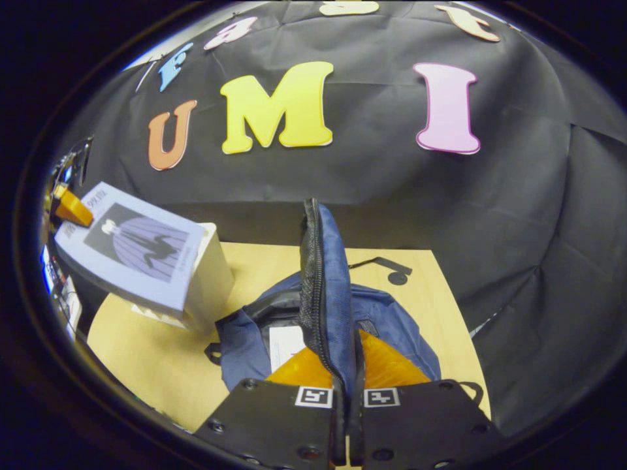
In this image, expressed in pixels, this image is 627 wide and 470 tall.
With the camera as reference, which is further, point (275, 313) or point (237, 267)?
point (237, 267)

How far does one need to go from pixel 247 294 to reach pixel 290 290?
0.157 meters

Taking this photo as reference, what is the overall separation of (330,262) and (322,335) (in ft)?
0.146

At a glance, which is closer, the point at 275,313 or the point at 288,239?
the point at 275,313

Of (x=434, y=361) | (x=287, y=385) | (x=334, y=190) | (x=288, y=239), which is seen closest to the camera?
(x=287, y=385)

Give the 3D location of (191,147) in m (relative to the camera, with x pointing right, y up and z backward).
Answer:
(-0.455, 0.369, -0.630)

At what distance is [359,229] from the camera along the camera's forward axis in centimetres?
65.3

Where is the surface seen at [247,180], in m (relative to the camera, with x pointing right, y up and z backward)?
(-0.215, 0.200, -0.648)

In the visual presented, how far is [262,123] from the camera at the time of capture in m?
0.541

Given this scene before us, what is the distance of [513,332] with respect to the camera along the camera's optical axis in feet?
1.631

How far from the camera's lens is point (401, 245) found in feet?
2.161

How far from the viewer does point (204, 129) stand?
0.588 metres

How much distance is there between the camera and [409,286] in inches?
19.94

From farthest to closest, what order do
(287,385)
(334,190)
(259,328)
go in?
(334,190) → (259,328) → (287,385)

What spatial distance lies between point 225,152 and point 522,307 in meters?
1.284

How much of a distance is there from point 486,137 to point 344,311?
632 millimetres

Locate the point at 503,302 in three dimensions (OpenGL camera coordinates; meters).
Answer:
(0.795, -0.306, -0.596)

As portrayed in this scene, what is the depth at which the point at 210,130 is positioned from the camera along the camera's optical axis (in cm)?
58.6

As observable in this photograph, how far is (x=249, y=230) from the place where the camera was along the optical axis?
0.742 m

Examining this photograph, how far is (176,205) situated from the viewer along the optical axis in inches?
30.05

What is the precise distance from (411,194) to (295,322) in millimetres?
473

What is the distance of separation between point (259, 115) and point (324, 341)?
2.158 feet

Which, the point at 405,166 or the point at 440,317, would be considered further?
the point at 405,166
